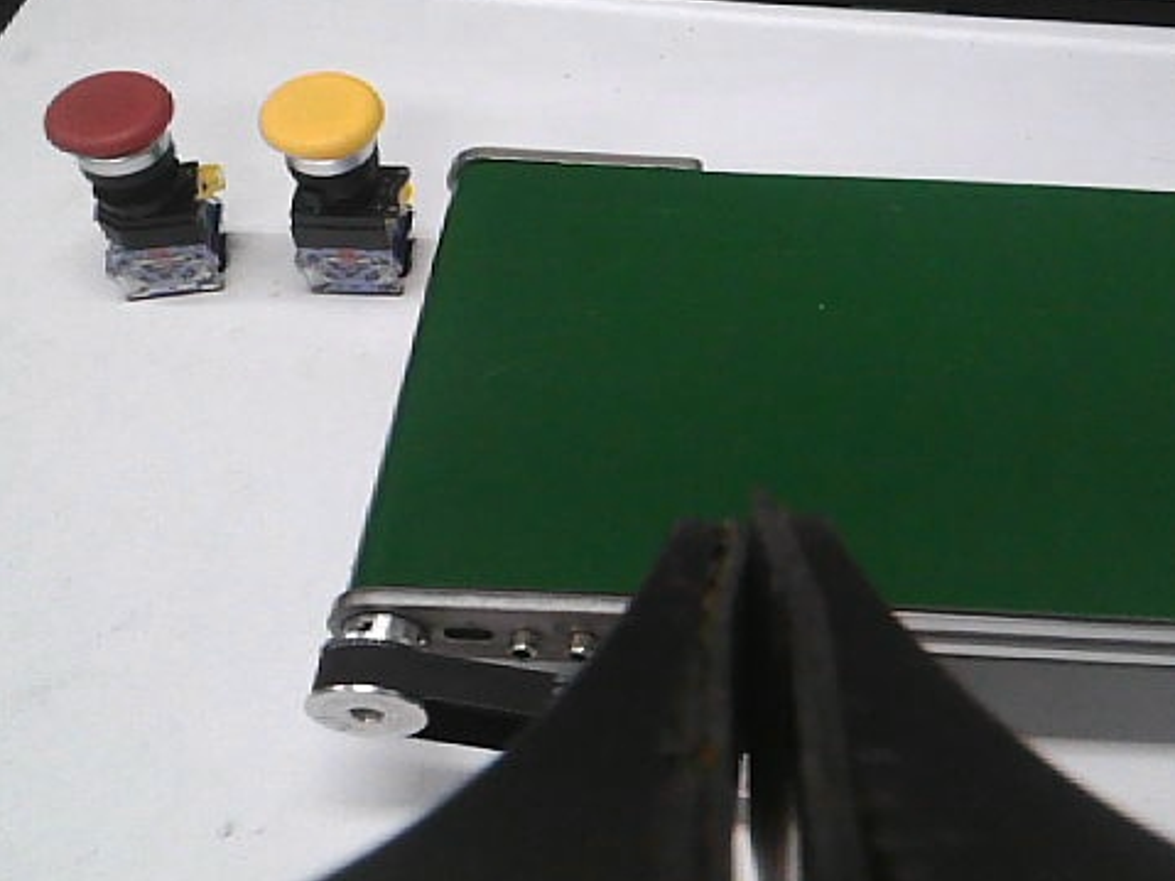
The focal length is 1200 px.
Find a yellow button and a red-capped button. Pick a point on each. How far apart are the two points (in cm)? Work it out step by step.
Yellow button: pixel (322, 116), depth ≈ 38.3 cm
Red-capped button: pixel (109, 116), depth ≈ 37.6 cm
Gap in the image plane ≈ 6.3 cm
Depth gap = 38.3 − 37.6 = 0.7 cm
Distance = √(gap in the image plane² + depth gap²) = √(6.3² + 0.7²) = 6.3 cm
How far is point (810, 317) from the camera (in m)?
0.349
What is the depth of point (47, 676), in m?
0.338
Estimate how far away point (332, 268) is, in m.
0.422
